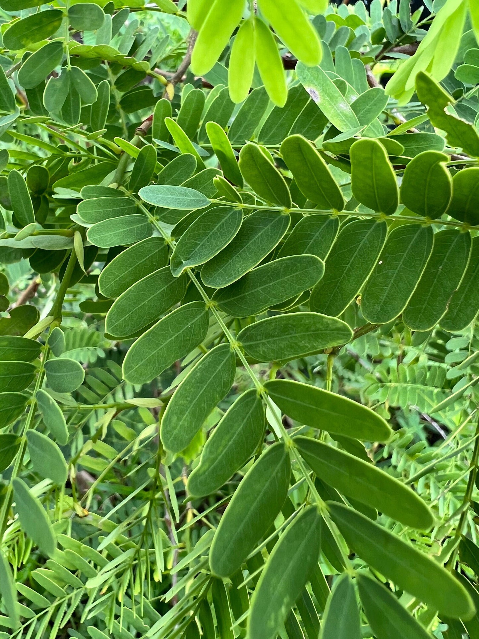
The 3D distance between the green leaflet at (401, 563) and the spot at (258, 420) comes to 3.1 centimetres.
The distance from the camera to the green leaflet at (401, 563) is 7.1 centimetres.
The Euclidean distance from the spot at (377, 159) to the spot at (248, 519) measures 5.7 centimetres.
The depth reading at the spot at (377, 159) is 9.0 centimetres.
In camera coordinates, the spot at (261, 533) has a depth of 8.2 centimetres.
